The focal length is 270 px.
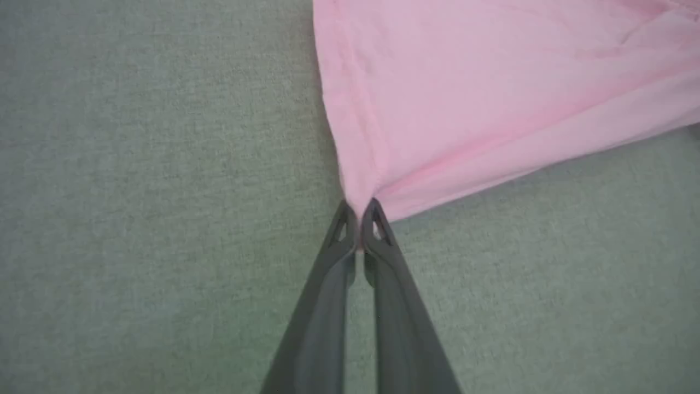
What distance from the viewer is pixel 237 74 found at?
147 millimetres

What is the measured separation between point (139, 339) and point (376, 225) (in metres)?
0.12

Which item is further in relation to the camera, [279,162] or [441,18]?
[441,18]

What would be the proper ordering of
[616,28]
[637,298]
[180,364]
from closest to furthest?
[180,364], [637,298], [616,28]

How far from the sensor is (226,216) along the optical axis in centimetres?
12.6

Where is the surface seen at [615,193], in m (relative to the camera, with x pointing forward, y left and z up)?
(0.154, -0.161, -0.005)

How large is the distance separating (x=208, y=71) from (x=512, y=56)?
0.589ft

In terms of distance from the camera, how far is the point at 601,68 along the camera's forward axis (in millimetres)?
162

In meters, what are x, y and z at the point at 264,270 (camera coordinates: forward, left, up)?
(0.122, 0.039, -0.039)

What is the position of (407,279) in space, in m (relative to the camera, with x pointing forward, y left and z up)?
(0.069, -0.015, -0.025)

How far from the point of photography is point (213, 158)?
0.13m

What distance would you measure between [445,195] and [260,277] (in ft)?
0.33

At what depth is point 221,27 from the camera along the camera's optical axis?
0.15m

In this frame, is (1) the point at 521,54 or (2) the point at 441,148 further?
(1) the point at 521,54

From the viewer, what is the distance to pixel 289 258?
125 mm

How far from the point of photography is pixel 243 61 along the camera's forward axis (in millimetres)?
150

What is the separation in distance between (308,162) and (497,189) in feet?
0.34

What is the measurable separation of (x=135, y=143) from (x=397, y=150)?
0.13m

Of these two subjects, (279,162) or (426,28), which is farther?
(426,28)

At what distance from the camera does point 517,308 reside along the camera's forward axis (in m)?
0.13

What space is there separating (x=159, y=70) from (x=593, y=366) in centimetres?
28.8

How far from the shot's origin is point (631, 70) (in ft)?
0.54

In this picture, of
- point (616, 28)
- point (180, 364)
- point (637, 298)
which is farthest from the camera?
point (616, 28)
